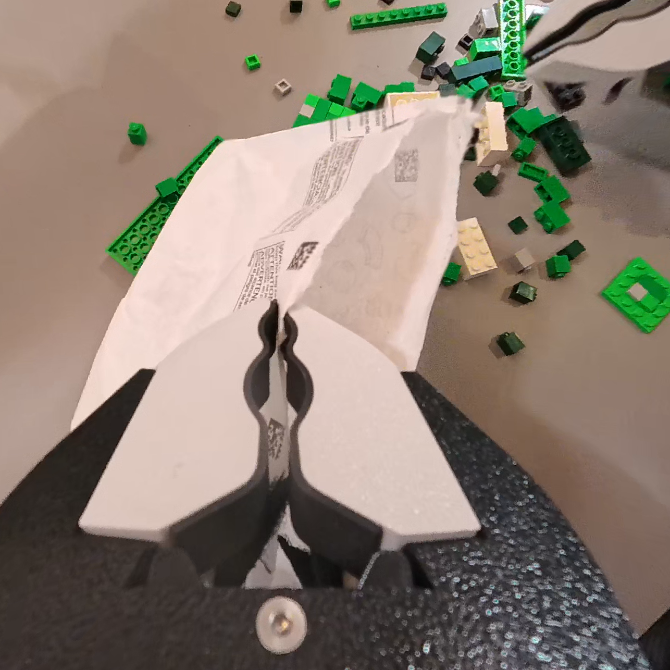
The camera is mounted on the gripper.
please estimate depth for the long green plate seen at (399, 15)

28.3 centimetres

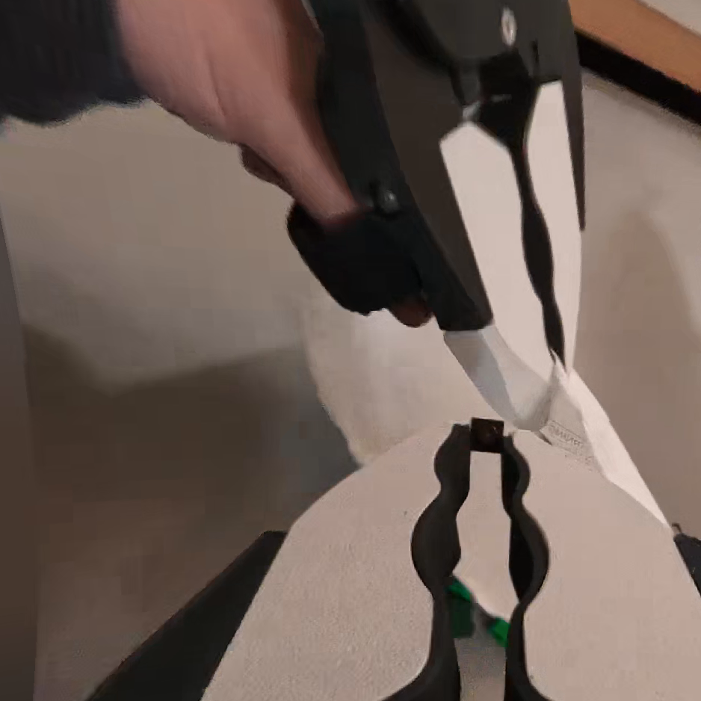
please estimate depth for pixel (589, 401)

16.8 centimetres

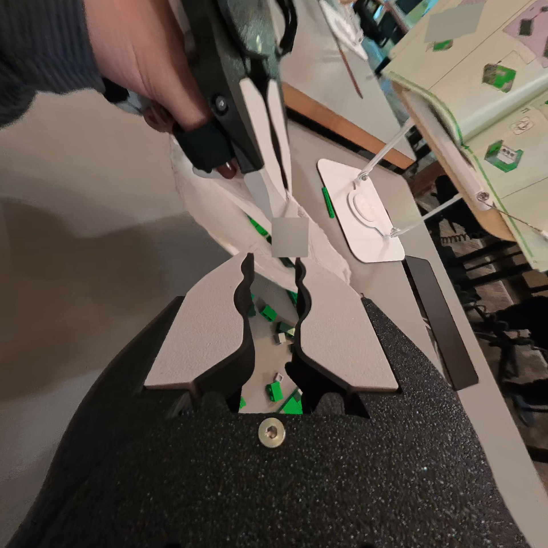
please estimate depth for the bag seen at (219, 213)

16.4 centimetres

